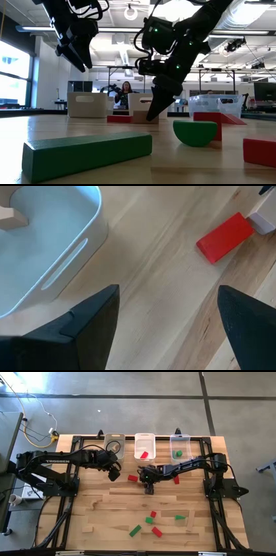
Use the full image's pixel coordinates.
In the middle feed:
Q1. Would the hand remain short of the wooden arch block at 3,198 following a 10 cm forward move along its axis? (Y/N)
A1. Y

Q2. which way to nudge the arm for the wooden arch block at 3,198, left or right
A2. left

